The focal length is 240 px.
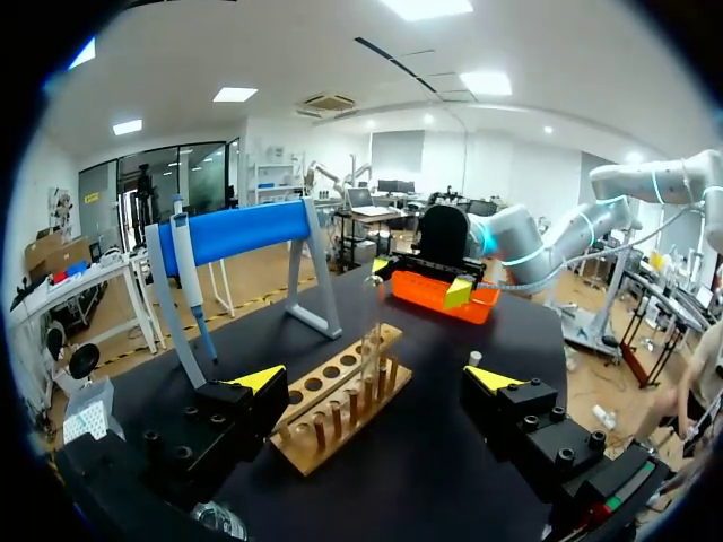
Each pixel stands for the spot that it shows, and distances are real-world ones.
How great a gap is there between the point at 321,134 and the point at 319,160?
67.0cm

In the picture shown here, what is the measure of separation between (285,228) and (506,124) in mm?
4772

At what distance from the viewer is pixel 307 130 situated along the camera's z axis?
14.758ft

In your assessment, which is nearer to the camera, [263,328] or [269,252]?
[263,328]

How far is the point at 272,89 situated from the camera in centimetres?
246.1

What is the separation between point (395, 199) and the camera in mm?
5399

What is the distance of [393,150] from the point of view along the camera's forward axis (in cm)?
558.2

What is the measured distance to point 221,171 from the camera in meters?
4.457

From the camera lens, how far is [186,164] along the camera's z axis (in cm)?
366.3

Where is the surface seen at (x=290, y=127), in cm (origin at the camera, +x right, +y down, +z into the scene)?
(-178.9, -337.4, 416.3)

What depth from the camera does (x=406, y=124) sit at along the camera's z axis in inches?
178.08

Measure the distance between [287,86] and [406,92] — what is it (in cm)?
179.5

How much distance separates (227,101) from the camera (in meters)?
2.458

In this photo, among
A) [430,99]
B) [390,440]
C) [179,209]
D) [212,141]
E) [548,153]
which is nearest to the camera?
[179,209]

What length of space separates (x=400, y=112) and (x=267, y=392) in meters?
4.875

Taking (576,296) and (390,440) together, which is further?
(576,296)

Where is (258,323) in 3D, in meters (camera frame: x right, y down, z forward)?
(-0.265, 0.093, 0.500)

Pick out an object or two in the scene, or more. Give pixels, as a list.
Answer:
- wooden rack (324, 427)
- standing test tube (375, 358)
